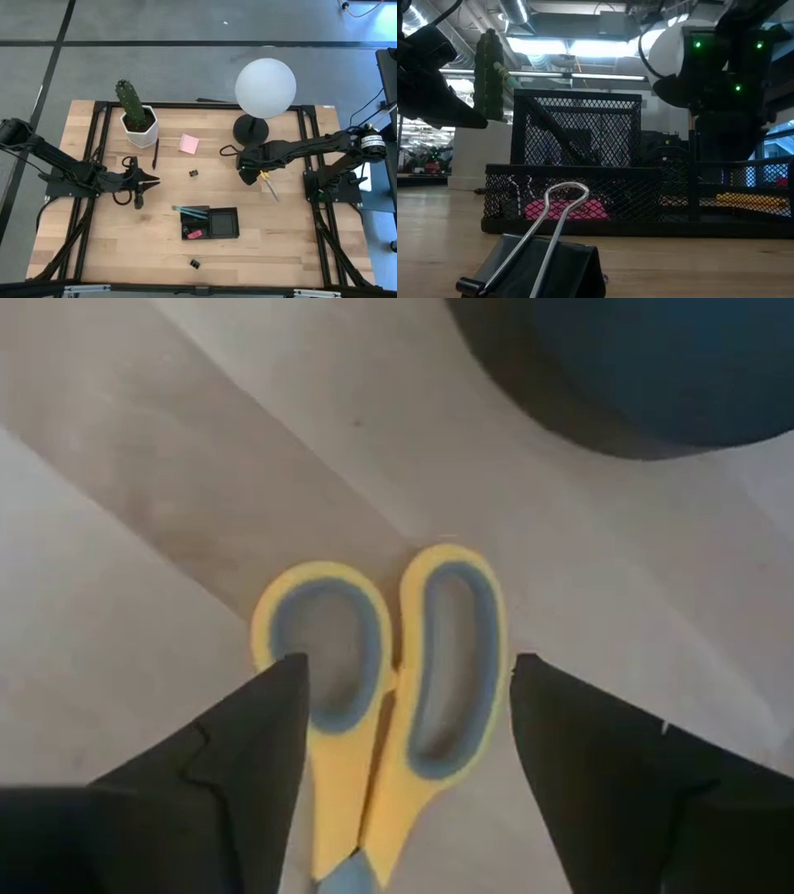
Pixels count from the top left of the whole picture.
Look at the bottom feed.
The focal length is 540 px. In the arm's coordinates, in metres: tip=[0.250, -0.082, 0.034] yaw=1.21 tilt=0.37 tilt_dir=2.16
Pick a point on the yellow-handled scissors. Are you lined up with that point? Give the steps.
Yellow-handled scissors: pixel (343, 768)
Where the gripper would land: (357, 657)
Error right in the picture ~ -0.005 m
Error up in the picture ~ -0.031 m
Picture right, in the arm's axes = (cos(yaw), sin(yaw)) = (cos(1.21), sin(1.21)) = (0.353, 0.936)
Picture up, in the arm's axes = (-sin(yaw), cos(yaw)) = (-0.936, 0.353)
Move = error right * picture right + error up * picture up = -0.005 * (0.353, 0.936) + (-0.031) * (-0.936, 0.353) = (0.027, -0.016) m
Goal = tip + move = (0.250, -0.082) + (0.027, -0.016) = (0.277, -0.098) m
Distance to move = sqrt(0.027**2 + (-0.016)**2) = 0.031 m
Lined up (within 0.02 m)? 0.031 >= 0.02, so no
